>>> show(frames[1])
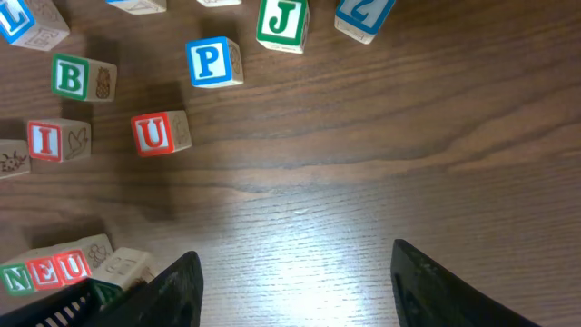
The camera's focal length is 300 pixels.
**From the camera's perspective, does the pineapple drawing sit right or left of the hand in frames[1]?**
Left

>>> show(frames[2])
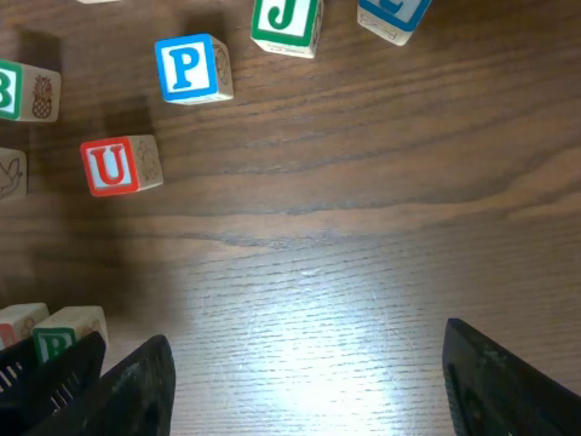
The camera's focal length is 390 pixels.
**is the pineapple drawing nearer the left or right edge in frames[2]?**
Left

